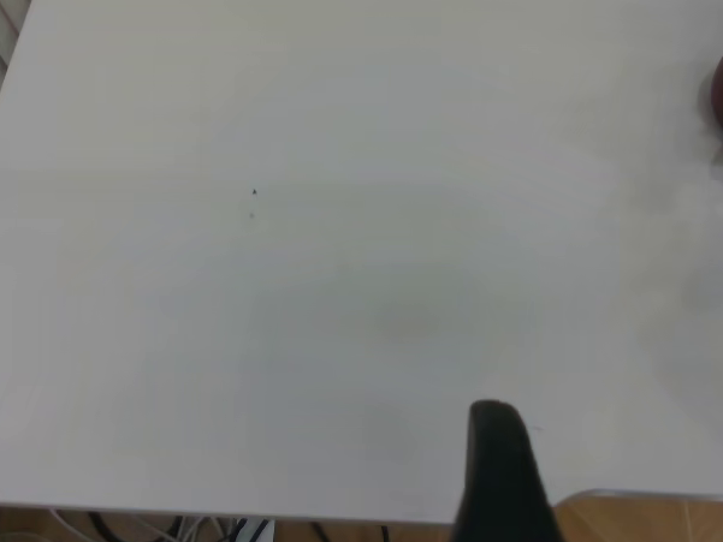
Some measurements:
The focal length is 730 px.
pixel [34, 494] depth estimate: 46.9 cm
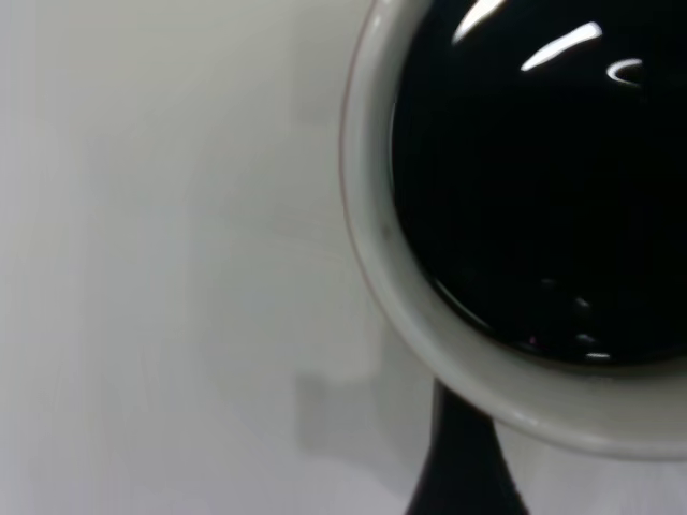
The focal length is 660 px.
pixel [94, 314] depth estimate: 22.4 cm
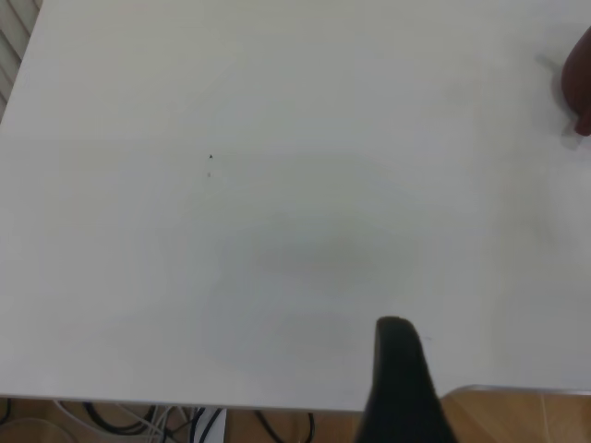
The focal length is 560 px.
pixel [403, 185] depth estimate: 54.2 cm
